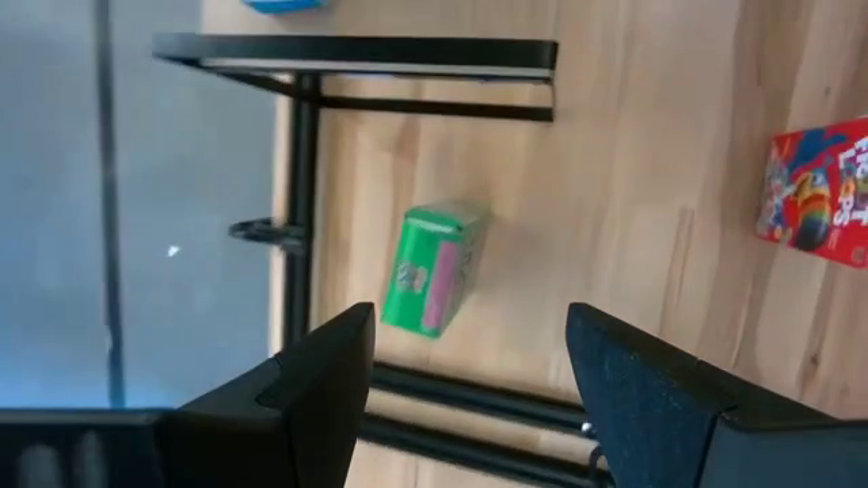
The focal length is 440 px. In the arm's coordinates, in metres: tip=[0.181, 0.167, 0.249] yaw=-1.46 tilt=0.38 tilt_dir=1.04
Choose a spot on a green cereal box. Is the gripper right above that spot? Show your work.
Green cereal box: pixel (444, 225)
Where the gripper would land: (550, 232)
Error right in the picture ≈ -0.052 m
Error up in the picture ≈ 0.013 m
Picture right, in the arm's axes = (cos(yaw), sin(yaw)) = (cos(-1.46), sin(-1.46)) = (0.111, -0.994)
Picture up, in the arm's axes = (-sin(yaw), cos(yaw)) = (0.994, 0.111)
Move = error right × picture right + error up × picture up = -0.052 × (0.111, -0.994) + 0.013 × (0.994, 0.111) = (0.007, 0.053) m
Goal = tip + move = (0.181, 0.167) + (0.007, 0.053) = (0.188, 0.220) m
Length of the move = √(0.007² + 0.053²) = 0.053 m
Lined up (within 0.02 m)? 0.053 ≥ 0.02, so no
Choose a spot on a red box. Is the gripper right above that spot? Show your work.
Red box: pixel (815, 195)
Where the gripper would land: (550, 232)
Error right in the picture ≈ 0.152 m
Error up in the picture ≈ 0.029 m
Picture right, in the arm's axes = (cos(yaw), sin(yaw)) = (cos(-1.46), sin(-1.46)) = (0.111, -0.994)
Picture up, in the arm's axes = (-sin(yaw), cos(yaw)) = (0.994, 0.111)
Move = error right × picture right + error up × picture up = 0.152 × (0.111, -0.994) + 0.029 × (0.994, 0.111) = (0.046, -0.148) m
Goal = tip + move = (0.181, 0.167) + (0.046, -0.148) = (0.227, 0.019) m
Length of the move = √(0.046² + (-0.148)²) = 0.155 m
Lined up (within 0.02 m)? 0.155 ≥ 0.02, so no
